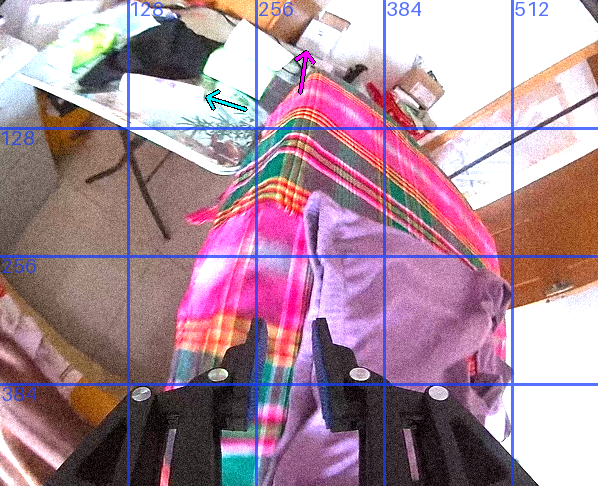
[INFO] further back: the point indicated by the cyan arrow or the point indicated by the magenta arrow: The point indicated by the magenta arrow.
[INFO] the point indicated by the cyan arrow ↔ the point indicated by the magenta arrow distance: 94.8cm.
